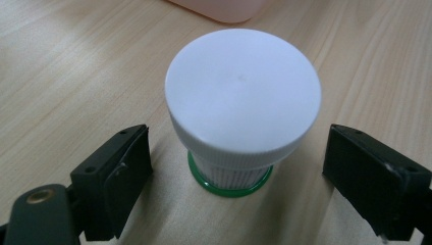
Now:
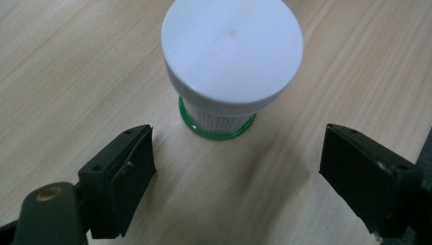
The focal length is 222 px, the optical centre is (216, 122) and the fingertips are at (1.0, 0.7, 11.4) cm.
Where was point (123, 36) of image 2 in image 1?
[128, 96]
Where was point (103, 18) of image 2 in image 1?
[109, 82]
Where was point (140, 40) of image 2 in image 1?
[145, 98]
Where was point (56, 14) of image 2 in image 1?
[65, 83]
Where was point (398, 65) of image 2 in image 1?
[415, 96]
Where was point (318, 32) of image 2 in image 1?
[322, 72]
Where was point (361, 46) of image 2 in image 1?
[369, 81]
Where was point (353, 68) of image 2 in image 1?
[367, 104]
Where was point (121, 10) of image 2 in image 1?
[127, 73]
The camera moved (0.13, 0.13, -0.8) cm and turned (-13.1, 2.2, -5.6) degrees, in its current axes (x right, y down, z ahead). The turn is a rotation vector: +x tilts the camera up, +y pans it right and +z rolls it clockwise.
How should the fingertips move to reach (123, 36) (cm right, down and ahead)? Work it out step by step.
Match in image 1: (128, 96)
Lens distortion: small
Corrected for the turn = (128, 96) rotated by (13.1, -2.2, 5.6) degrees = (118, 31)
Disparity in x = 118 − 123 = -5 px, too small to triangulate
Estimated depth ≈ 12.0 cm
Right of the camera = (x − centre x) × depth / focal length = (123 − 216) × 12.0 / 222 = -5.0 cm
Down from the camera = (y − centre y) × depth / focal length = (36 − 122) × 12.0 / 222 = -4.6 cm
From the fingertips = (right, down, depth) − fingertips = (-5.0, -4.6, 12.0) − (1.0, 0.7, 11.4) = (-6.0, -5.3, 0.6) cm
Would closing now pinch that exact spot? no
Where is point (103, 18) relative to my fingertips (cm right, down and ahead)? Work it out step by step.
Match in image 1: (109, 82)
Lens distortion: small
Corrected for the turn = (109, 82) rotated by (13.1, -2.2, 5.6) degrees = (97, 13)
Disparity in x = 97 − 103 = -6 px, too small to triangulate
Estimated depth ≈ 12.1 cm
Right of the camera = (x − centre x) × depth / focal length = (103 − 216) × 12.1 / 222 = -6.2 cm
Down from the camera = (y − centre y) × depth / focal length = (18 − 122) × 12.1 / 222 = -5.7 cm
From the fingertips = (right, down, depth) − fingertips = (-6.2, -5.7, 12.1) − (1.0, 0.7, 11.4) = (-7.2, -6.4, 0.7) cm
Would closing now pinch that exact spot? no
